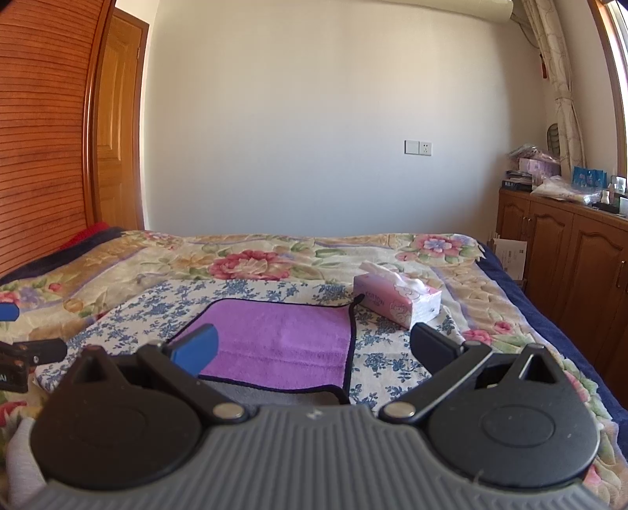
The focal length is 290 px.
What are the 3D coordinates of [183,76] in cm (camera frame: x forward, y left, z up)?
(158.4, 92.4, 126.4)

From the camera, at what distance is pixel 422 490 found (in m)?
0.033

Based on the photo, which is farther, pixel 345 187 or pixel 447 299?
pixel 345 187

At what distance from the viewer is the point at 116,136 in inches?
58.36

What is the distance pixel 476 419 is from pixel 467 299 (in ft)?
2.126

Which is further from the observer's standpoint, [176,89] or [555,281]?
[176,89]

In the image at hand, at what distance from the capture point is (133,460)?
35 mm

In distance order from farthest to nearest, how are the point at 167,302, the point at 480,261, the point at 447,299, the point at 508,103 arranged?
1. the point at 508,103
2. the point at 480,261
3. the point at 447,299
4. the point at 167,302

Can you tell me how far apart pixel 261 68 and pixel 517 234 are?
1843mm

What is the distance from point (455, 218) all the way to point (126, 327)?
1.787m

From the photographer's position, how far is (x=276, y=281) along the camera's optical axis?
0.667 m

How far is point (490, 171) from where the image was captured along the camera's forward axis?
1.555 meters

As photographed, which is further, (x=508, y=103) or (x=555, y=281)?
(x=508, y=103)

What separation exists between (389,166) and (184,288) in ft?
4.603

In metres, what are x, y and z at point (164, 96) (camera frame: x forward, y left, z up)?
(1.638, 1.085, 1.153)

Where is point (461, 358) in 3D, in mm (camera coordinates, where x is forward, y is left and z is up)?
(76, -44, -31)

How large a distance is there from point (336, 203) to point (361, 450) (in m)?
1.754

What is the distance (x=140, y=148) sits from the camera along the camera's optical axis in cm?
173.7

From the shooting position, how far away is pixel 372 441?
0.152ft

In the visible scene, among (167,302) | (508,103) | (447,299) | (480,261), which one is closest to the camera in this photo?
(167,302)

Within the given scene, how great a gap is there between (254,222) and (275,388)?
1.616 meters

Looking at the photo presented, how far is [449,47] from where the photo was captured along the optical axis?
134.3 cm

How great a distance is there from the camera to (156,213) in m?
1.921
